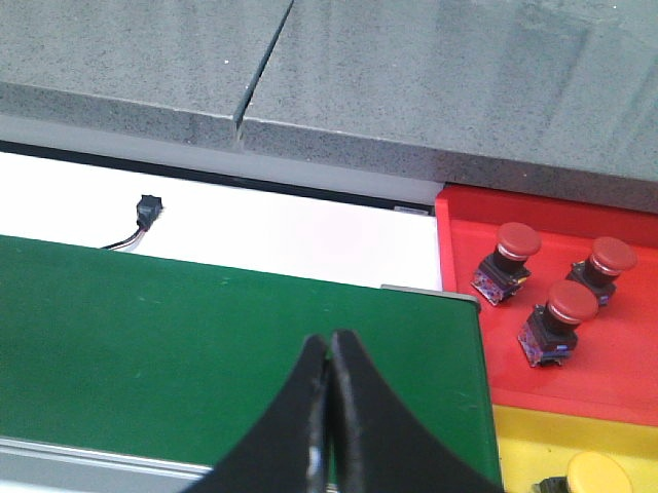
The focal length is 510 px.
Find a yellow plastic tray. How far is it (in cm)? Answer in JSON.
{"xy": [538, 441], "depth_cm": 38.6}
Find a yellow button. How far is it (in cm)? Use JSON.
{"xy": [592, 472], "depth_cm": 29.8}
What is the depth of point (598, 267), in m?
0.436
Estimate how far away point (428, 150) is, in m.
0.497
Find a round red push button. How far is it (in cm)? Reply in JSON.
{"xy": [611, 252], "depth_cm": 43.6}
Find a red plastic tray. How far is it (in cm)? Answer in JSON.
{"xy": [609, 379], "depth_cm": 43.2}
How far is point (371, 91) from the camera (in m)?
0.560
